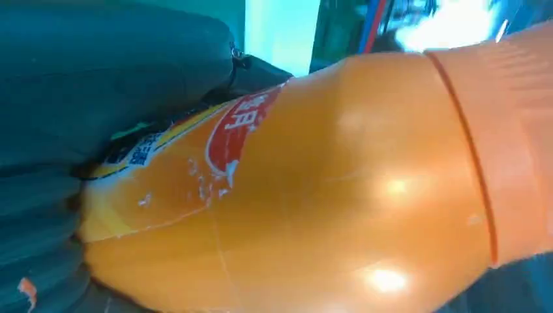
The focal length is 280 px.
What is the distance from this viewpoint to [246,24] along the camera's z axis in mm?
653

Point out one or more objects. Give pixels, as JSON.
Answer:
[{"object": "bottle", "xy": [313, 195]}]

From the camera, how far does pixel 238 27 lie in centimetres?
62.9

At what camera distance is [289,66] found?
999 millimetres
